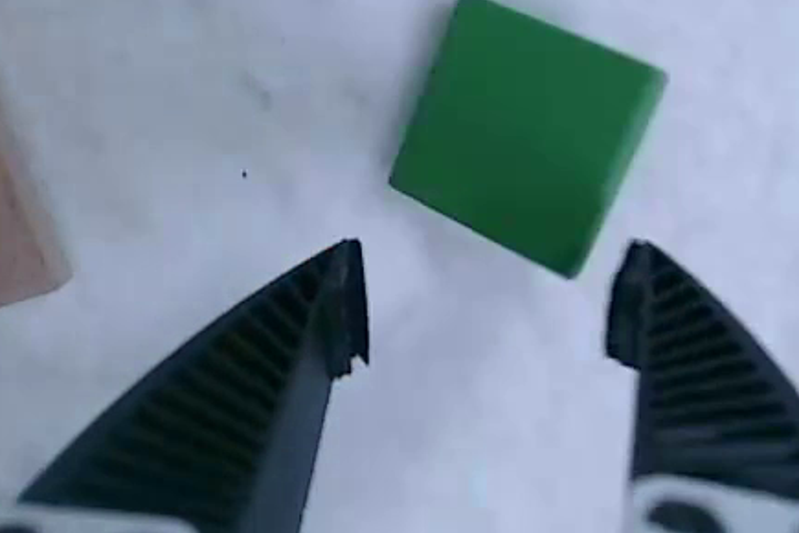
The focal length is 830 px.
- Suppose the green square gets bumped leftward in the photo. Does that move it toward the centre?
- Yes
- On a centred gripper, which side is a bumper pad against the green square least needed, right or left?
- Left
